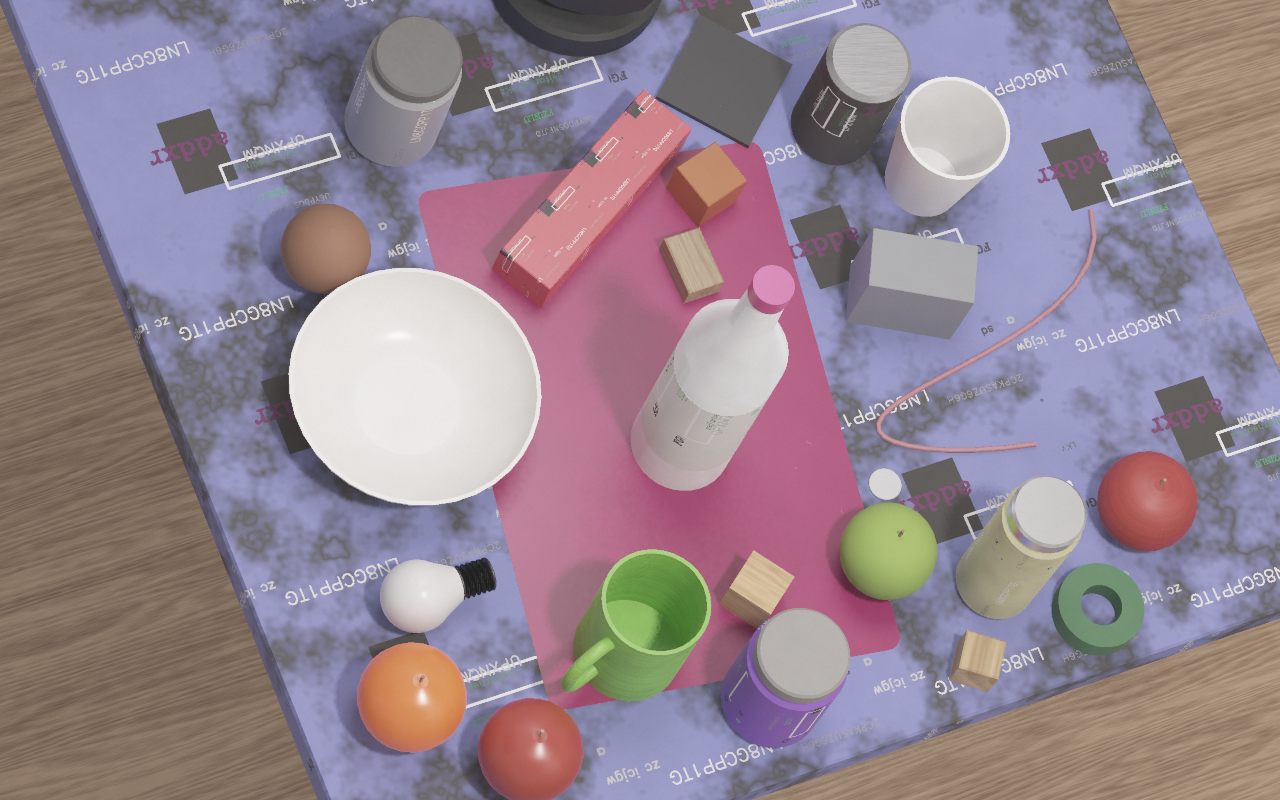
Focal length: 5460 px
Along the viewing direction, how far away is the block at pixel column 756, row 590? 3.99 meters
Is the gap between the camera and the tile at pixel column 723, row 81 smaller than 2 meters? no
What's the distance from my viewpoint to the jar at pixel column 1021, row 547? 3.94 meters
